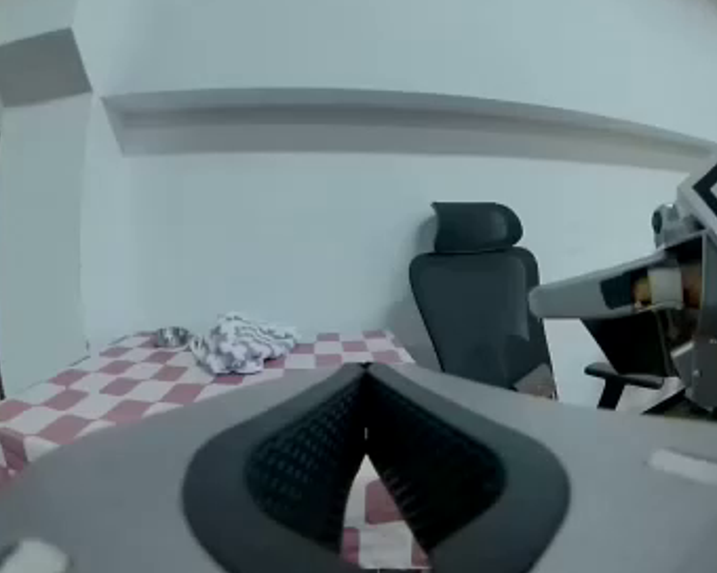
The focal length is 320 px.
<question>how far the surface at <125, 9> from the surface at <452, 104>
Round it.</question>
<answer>117 centimetres</answer>
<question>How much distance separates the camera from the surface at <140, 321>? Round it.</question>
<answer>95 centimetres</answer>
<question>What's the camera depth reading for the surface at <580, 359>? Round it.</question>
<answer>124 centimetres</answer>
